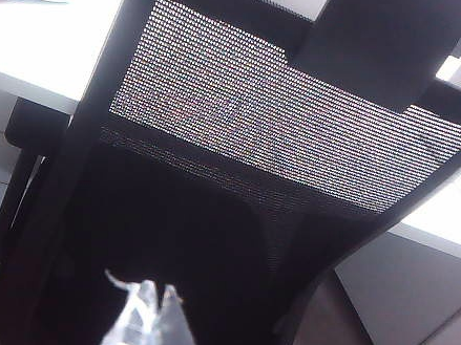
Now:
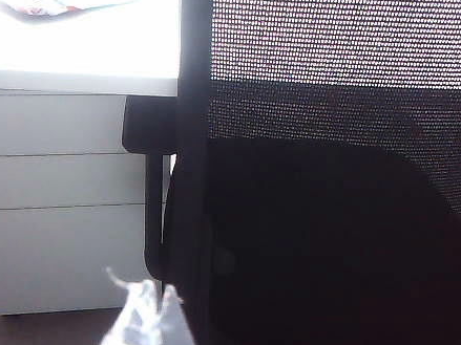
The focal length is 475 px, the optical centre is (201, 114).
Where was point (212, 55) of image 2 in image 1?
[115, 96]
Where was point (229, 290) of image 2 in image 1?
[61, 291]
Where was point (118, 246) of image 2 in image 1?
out of view
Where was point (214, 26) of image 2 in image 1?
[124, 76]
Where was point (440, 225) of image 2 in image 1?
[249, 280]
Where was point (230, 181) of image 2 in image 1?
[94, 201]
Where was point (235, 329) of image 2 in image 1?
[55, 325]
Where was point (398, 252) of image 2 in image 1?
[211, 292]
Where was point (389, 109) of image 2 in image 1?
[238, 183]
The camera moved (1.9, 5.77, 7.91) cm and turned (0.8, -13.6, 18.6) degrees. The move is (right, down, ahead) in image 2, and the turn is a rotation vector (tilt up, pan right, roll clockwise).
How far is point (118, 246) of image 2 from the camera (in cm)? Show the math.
Match in image 1: out of view, so can't triangulate
Depth ~ 100.5 cm
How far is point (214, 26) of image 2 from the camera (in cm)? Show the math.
Match in image 1: (124, 76)
Lens distortion: small
Corrected for the turn = (124, 76) rotated by (-0.8, 13.6, -18.6) degrees = (229, 91)
Parallax in y = 91 - 26 = 65 px
Pixels from centre = 91 - 114 = -23 px
Depth = (focal length * move down - pixels from centre * move ahead) / parallax = (475 * 5.77 - (-23) * 7.91) / 65 = (2740.75 - (-181.93)) / 65 = 2922.68 / 65 = 45.0 cm
